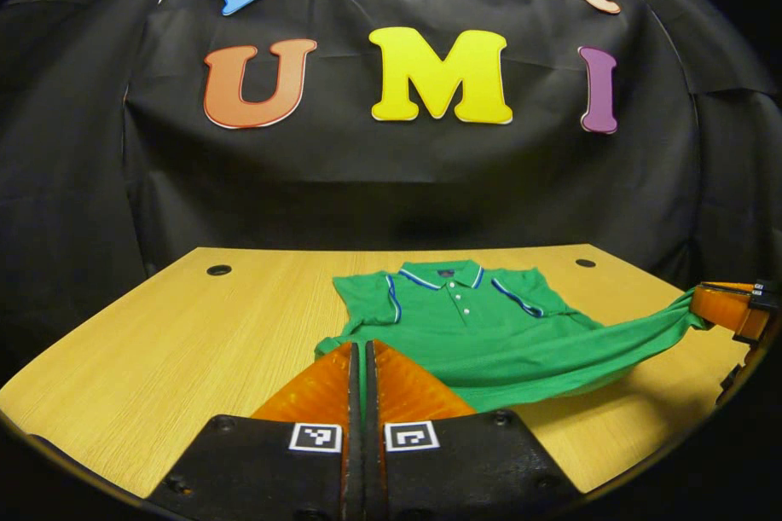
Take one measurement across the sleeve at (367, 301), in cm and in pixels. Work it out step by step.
Actual span ≈ 8.1 cm
Edge pixels: (346, 305), (394, 297)
Apparent span = √((394 − 346)² + (305 − 297)²) = 49 px
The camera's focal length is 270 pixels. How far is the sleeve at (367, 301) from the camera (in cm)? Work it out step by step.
Depth = focal length × actual span / apparent span = 270 × 8.1 / 49 = 44.6 cm
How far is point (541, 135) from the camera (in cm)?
53.3
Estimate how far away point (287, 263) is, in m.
0.60
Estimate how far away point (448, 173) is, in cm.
60.9
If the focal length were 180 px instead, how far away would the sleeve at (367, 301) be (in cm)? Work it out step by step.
Depth = focal length × actual span / apparent span = 180 × 8.1 / 49 = 29.8 cm
